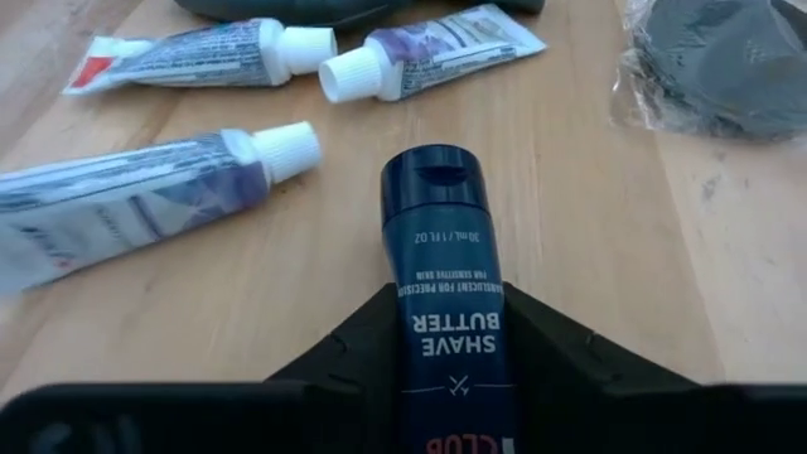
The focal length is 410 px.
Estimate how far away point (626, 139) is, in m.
0.160
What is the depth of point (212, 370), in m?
0.109
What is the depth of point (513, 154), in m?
0.154
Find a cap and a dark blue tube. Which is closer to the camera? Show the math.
Cap: at (286, 144), depth ≈ 13.1 cm
Dark blue tube: at (458, 390), depth ≈ 7.8 cm
Comparison: 7.8 < 13.1
Closer: dark blue tube
